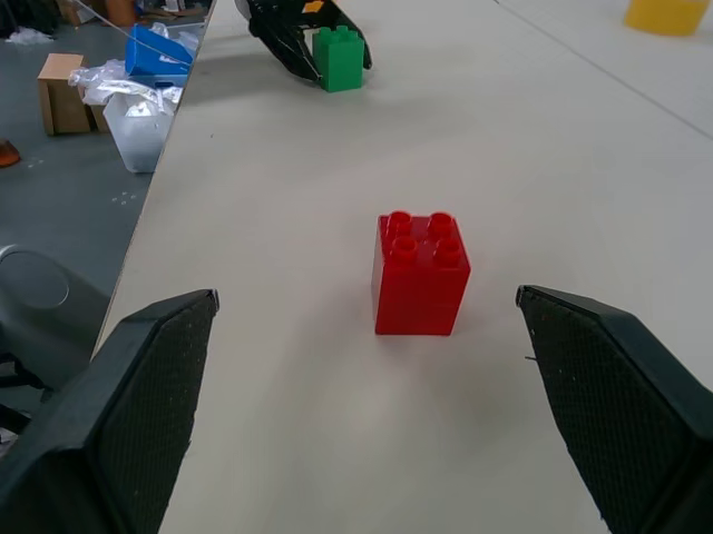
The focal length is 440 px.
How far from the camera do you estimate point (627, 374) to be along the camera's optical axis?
0.214 feet

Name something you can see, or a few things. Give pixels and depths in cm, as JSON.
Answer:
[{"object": "red cube", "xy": [419, 273], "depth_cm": 15.3}]

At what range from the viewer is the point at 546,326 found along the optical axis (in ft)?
0.303

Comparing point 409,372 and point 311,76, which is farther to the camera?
point 311,76

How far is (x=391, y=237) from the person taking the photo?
0.528ft

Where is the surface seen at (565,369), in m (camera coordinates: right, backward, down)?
(0.041, -0.083, 0.020)

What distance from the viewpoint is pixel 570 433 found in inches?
3.16

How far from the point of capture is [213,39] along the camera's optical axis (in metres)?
0.441

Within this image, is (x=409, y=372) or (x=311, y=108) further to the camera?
(x=311, y=108)

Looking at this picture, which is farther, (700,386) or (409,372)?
(409,372)

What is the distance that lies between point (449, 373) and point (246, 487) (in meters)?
0.081

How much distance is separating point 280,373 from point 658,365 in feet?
0.410

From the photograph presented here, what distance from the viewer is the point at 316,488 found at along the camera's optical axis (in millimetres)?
131

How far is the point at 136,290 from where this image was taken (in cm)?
18.9

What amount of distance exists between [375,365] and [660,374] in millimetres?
113

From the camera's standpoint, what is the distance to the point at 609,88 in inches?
14.74

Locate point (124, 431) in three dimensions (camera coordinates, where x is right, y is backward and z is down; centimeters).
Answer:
(-3.1, -5.9, 2.2)

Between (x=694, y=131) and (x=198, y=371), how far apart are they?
0.397m
